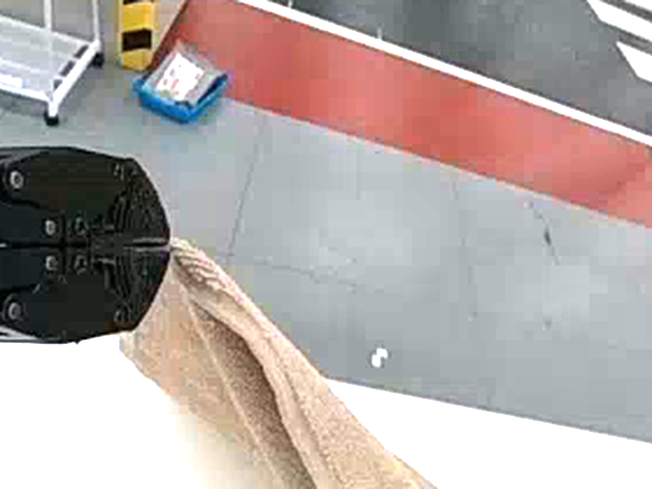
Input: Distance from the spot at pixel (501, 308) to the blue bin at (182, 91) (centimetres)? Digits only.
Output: 135
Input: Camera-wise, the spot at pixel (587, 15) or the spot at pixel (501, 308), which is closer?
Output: spot at pixel (501, 308)
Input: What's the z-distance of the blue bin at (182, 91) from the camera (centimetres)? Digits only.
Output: 180
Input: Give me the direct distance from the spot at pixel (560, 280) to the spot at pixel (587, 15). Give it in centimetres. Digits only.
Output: 348
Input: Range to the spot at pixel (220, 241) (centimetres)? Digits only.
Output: 155
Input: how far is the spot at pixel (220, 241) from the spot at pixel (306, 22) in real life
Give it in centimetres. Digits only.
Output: 160
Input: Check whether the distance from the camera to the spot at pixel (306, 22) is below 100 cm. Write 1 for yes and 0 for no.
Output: 0
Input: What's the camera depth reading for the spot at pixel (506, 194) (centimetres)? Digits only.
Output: 217
